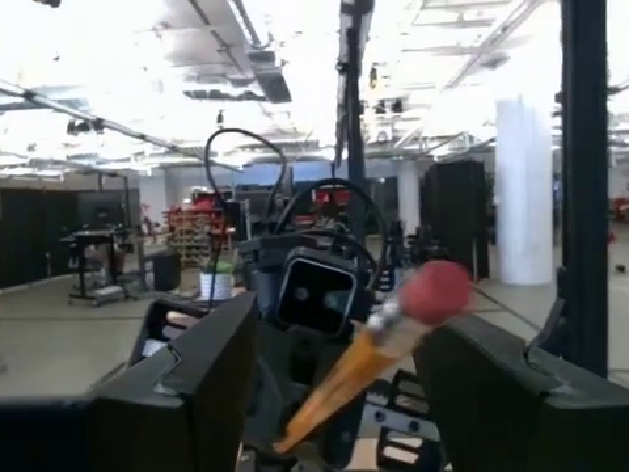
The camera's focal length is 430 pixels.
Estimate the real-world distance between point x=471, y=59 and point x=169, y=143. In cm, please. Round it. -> Estimated: 396 cm.
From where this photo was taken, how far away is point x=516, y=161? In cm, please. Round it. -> Its depth is about 496 cm.
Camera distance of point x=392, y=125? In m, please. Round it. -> I'd say 5.52 m.
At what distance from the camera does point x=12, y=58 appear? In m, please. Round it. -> I'd estimate 4.42 m.
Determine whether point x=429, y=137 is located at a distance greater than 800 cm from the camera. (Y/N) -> N
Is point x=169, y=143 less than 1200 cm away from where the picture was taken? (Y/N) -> Y
